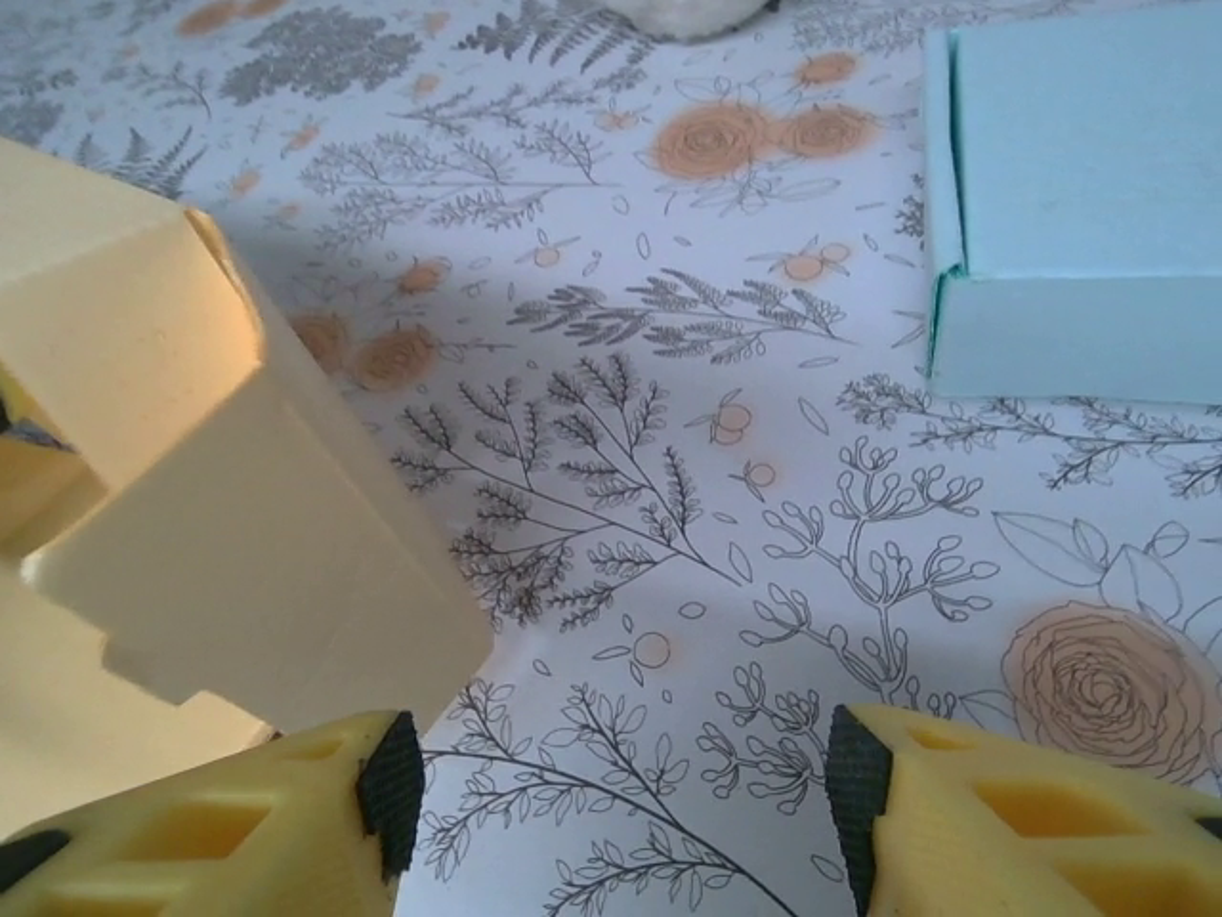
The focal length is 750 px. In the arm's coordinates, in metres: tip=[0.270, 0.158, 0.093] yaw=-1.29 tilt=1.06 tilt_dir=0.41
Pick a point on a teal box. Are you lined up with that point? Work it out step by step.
Teal box: at (1075, 128)
Where the gripper would land if lowered vertically: (711, 834)
Error right in the image: about 0.111 m
Error up in the image: about 0.145 m
Image right, in the arm's axes = (cos(yaw), sin(yaw)) = (cos(-1.29), sin(-1.29)) = (0.277, -0.961)
Image up, in the arm's axes = (-sin(yaw), cos(yaw)) = (0.961, 0.277)
Move = error right * image right + error up * image up = 0.111 * (0.277, -0.961) + 0.145 * (0.961, 0.277) = (0.170, -0.067) m
Target = tip + move = (0.270, 0.158) + (0.170, -0.067) = (0.440, 0.091) m
Length of the move = sqrt(0.170^2 + (-0.067)^2) = 0.183 m
Lined up (within 0.02 m)? 0.183 >= 0.02, so no
